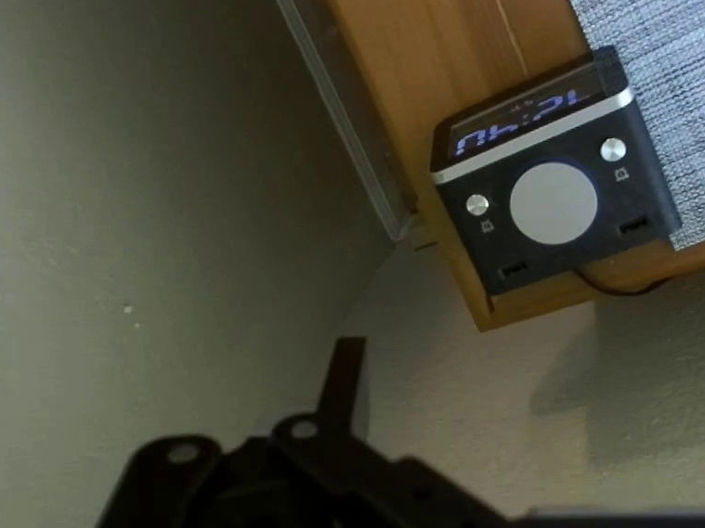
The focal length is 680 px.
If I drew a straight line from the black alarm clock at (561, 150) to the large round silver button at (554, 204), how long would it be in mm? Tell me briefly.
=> Roughly 24 millimeters in a straight line.
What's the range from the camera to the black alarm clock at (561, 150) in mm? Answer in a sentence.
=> It's about 293 millimeters away.
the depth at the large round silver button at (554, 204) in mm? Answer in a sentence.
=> The camera is 300 millimeters from the large round silver button at (554, 204).
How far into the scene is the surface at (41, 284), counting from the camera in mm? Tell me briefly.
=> Close to 463 millimeters.
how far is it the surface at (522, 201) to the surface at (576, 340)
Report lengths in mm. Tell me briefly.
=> Around 225 millimeters, point to point.
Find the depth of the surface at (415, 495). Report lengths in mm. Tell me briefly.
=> Close to 90 millimeters.
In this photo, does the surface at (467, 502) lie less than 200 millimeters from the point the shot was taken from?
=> Yes
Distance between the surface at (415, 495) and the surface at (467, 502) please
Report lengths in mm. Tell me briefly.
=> Straight line: 7 millimeters.
